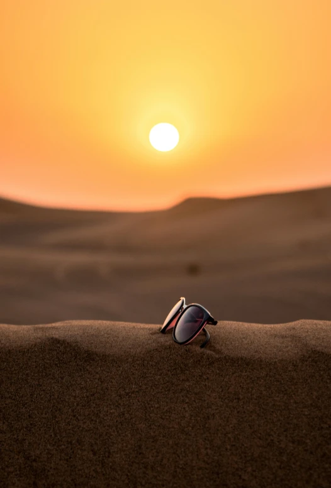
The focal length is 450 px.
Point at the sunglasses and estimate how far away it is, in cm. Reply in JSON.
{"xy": [187, 322], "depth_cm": 73.5}
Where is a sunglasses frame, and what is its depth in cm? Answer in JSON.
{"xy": [204, 322], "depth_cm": 71.6}
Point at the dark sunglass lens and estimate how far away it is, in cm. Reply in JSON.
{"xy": [189, 324], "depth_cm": 73.2}
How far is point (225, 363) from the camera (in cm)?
67.2
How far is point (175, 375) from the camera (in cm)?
65.8
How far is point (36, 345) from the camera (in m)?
0.739
